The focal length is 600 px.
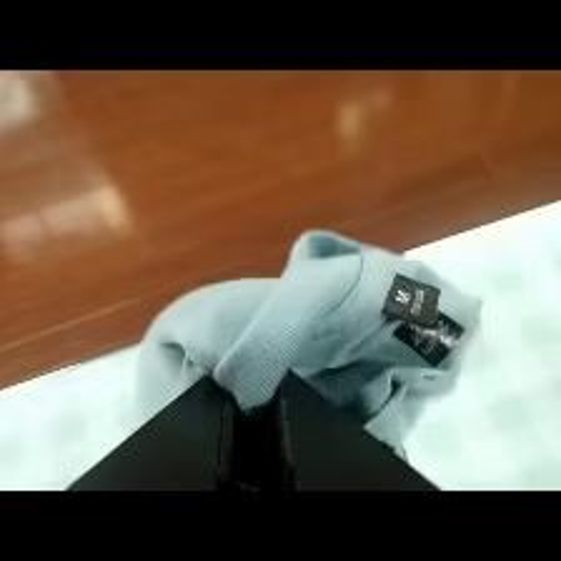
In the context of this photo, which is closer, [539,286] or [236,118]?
[539,286]

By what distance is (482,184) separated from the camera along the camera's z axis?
791 mm

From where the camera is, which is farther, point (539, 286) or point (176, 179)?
point (176, 179)

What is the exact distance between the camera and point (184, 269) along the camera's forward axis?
0.805m

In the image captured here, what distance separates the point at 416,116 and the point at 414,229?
8.07 inches

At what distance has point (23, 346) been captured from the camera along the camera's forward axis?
780mm

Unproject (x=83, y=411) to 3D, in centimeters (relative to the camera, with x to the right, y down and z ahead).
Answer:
(-21.1, 14.5, 71.6)

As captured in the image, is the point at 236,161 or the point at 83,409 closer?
the point at 83,409

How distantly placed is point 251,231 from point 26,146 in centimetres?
45.2

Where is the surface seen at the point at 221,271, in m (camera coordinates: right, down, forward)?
(-0.052, -0.024, 0.792)

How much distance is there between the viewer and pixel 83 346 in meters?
0.762

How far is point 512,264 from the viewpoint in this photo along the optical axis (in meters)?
0.717

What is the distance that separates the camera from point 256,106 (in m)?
0.951

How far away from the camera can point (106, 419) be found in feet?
2.319

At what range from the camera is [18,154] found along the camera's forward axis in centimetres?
99.5

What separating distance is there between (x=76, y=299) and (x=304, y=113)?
0.437m

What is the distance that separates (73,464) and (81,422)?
5.0cm

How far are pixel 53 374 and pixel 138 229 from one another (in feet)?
0.772

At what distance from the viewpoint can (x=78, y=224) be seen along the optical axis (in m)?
0.884

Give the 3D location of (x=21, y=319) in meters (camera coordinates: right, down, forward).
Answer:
(-0.323, 0.039, 0.810)

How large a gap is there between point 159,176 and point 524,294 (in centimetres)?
53.4
